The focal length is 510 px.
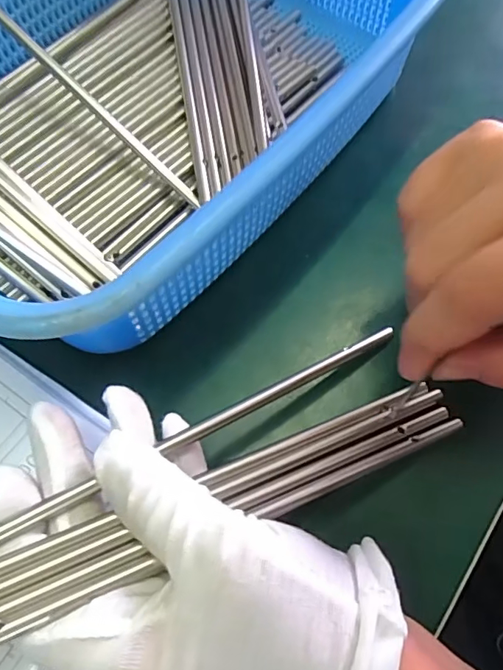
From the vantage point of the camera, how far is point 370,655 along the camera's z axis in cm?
13.1

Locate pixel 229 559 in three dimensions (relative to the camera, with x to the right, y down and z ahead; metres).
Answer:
(-0.006, 0.060, 0.136)

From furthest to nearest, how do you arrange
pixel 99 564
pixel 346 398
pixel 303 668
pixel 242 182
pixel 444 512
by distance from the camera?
1. pixel 346 398
2. pixel 444 512
3. pixel 242 182
4. pixel 99 564
5. pixel 303 668

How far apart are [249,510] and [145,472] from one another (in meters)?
0.038

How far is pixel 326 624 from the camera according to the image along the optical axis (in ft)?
0.435

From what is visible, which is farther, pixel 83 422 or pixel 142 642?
pixel 83 422

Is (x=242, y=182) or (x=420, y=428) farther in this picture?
(x=420, y=428)

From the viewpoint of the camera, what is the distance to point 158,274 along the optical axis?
169mm

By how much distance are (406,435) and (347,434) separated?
0.99 inches

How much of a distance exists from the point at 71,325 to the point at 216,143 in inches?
5.40

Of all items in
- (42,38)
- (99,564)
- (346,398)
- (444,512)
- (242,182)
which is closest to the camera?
(99,564)

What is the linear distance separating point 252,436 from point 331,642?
0.095 m

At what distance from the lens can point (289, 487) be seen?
18.1 cm

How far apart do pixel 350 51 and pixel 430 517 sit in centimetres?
25.9

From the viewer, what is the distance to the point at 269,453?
18.8cm

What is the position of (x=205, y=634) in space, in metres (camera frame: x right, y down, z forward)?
(-0.012, 0.078, 0.132)

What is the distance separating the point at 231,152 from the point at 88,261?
0.089m

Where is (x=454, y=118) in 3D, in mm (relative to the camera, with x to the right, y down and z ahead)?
(114, -121, 282)

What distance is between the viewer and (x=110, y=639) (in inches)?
5.40

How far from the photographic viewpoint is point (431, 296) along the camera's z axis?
155 millimetres

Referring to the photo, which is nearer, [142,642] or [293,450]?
[142,642]

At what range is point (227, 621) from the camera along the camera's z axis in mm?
131

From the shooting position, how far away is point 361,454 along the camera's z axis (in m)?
0.195
